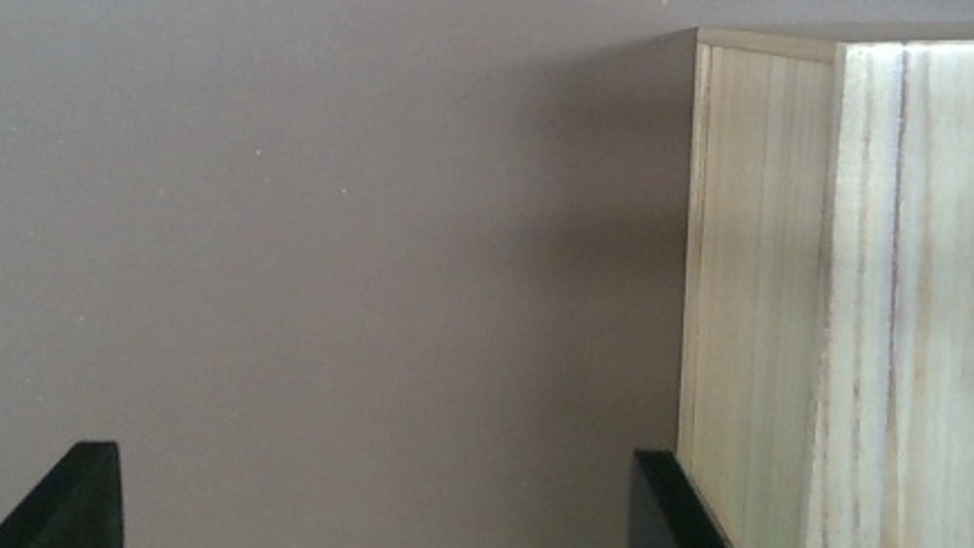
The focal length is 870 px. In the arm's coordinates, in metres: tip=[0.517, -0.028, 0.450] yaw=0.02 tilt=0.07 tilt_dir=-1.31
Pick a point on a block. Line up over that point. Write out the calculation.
Block: at (912, 314)
Going straight down, the gripper lands at: (406, 162)
Error right in the picture ≈ 0.249 m
Error up in the picture ≈ -0.052 m
Picture right, in the arm's axes = (cos(yaw), sin(yaw)) = (cos(0.02), sin(0.02)) = (1.000, 0.020)
Picture up, in the arm's axes = (-sin(yaw), cos(yaw)) = (-0.020, 1.000)
Move = error right × picture right + error up × picture up = 0.249 × (1.000, 0.020) + (-0.052) × (-0.020, 1.000) = (0.250, -0.047) m
New position = tip + move = (0.517, -0.028) + (0.250, -0.047) = (0.767, -0.075) m
Length of the move = √(0.250² + (-0.047)²) = 0.254 m
Already lined up (within 0.02 m)? 0.254 ≥ 0.02, so no
